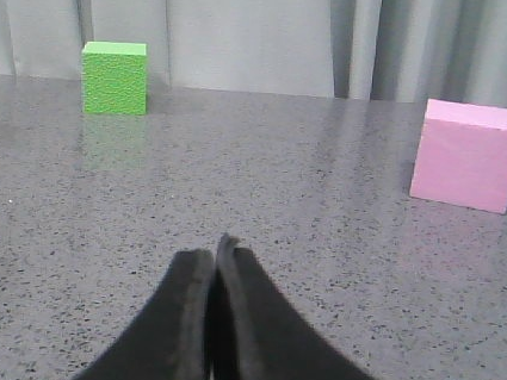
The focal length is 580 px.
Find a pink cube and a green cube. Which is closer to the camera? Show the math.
Pink cube: pixel (469, 149), depth ≈ 39.7 cm
Green cube: pixel (113, 74), depth ≈ 55.9 cm
Comparison: 39.7 < 55.9
Closer: pink cube
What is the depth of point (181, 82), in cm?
70.7
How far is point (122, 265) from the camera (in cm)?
31.3
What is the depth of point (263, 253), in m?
0.33
